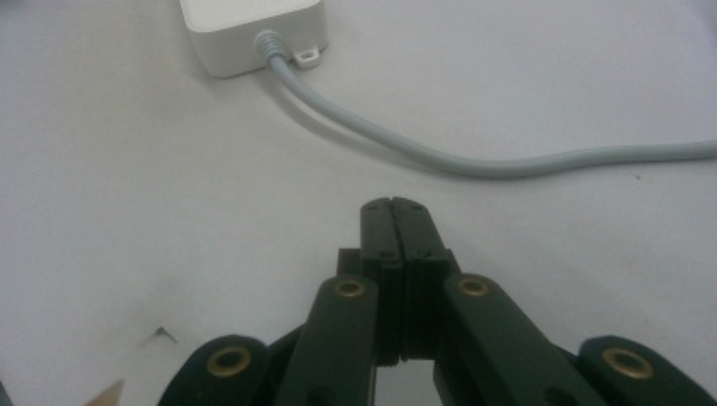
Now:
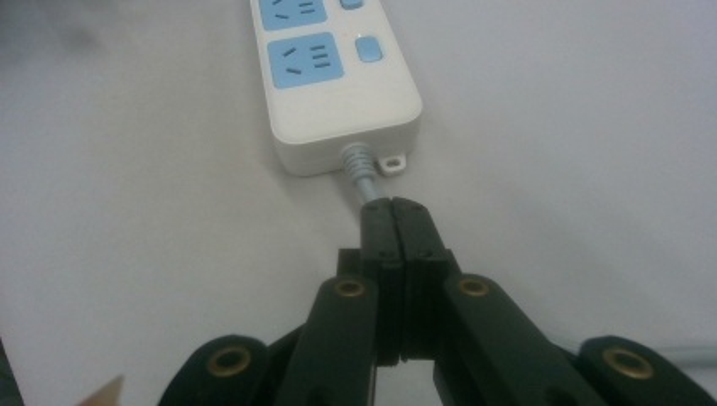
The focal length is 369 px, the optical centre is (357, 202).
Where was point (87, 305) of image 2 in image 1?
[14, 202]
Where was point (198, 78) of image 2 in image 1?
[123, 19]
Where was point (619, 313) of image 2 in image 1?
[523, 143]
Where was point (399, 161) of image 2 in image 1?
[313, 53]
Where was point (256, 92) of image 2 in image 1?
[179, 23]
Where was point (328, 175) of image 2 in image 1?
[251, 74]
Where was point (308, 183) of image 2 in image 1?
[231, 83]
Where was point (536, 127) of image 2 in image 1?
[439, 20]
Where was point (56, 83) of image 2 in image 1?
out of view
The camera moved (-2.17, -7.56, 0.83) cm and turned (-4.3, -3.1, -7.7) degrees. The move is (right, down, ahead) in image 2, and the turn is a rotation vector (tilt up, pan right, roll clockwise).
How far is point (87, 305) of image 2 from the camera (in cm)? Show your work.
Same point in image 1: (14, 202)
Lens distortion: small
With the camera's turn undone = (14, 202) rotated by (4.3, 3.1, 7.7) degrees = (52, 132)
Shift in y = 132 - 305 = -173 px
Pixels from centre = 132 - 202 = -70 px
Depth = (focal length · move down - pixels from centre · move ahead) / shift = (369 · (-7.56) - (-70) · 0.83) / (-173) = (-2789.64 - (-58.1)) / (-173) = -2731.54 / (-173) = 15.8 cm
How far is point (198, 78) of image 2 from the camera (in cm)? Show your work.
Same point in image 1: (123, 19)
Lens distortion: small
With the camera's turn undone = (123, 19) rotated by (4.3, 3.1, 7.7) degrees = (169, -40)
Shift in y = -40 - 78 = -118 px
Pixels from centre = -40 - 202 = -242 px
Depth = (focal length · move down - pixels from centre · move ahead) / shift = (369 · (-7.56) - (-242) · 0.83) / (-118) = (-2789.64 - (-200.86)) / (-118) = -2588.78 / (-118) = 21.9 cm
